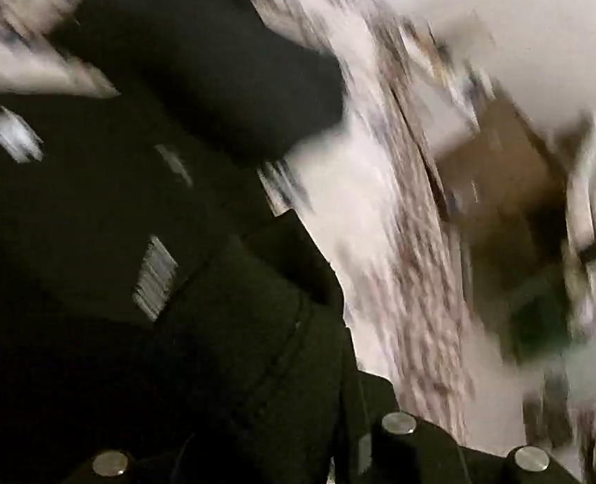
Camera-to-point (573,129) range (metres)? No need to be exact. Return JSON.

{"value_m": 1.7}

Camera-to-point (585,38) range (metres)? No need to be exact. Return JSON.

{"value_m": 1.4}

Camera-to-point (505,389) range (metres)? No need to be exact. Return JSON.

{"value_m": 1.6}

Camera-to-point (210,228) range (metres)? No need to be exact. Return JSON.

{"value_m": 0.4}

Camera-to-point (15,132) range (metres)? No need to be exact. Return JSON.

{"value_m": 0.3}

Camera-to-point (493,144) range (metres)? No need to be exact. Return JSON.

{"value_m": 1.6}

